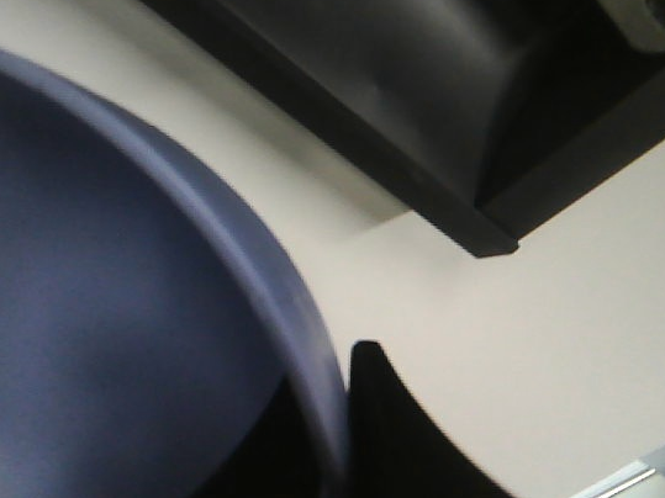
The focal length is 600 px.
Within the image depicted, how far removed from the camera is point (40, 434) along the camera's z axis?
0.156m

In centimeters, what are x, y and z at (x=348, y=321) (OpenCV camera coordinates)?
(1.2, 5.6, 47.1)

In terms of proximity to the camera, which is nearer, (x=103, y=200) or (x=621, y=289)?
(x=103, y=200)

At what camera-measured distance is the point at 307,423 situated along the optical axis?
86mm

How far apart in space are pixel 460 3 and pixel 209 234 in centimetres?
25.5

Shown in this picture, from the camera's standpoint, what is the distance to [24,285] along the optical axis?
0.153 metres

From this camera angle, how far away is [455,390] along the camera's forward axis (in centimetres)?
53.9

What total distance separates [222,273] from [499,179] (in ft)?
0.747

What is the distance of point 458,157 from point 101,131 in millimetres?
243

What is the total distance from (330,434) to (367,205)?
32.1 centimetres

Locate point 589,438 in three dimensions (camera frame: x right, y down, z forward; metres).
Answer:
(0.255, 0.188, 0.610)

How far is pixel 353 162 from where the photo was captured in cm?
30.9

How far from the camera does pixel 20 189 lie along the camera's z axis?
14.3 centimetres

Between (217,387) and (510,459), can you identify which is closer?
(217,387)

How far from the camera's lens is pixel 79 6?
30.4cm

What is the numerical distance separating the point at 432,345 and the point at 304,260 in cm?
14.4

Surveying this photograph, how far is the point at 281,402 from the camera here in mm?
92

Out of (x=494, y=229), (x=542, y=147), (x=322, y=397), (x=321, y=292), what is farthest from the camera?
(x=321, y=292)

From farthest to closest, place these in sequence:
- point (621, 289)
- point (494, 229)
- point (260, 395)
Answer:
point (621, 289) > point (494, 229) > point (260, 395)

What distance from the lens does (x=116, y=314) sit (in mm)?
149

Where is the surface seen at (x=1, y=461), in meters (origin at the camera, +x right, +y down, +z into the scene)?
(-0.083, 0.053, 0.156)

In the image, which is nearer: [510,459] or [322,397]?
[322,397]

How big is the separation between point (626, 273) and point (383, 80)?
28.1 cm
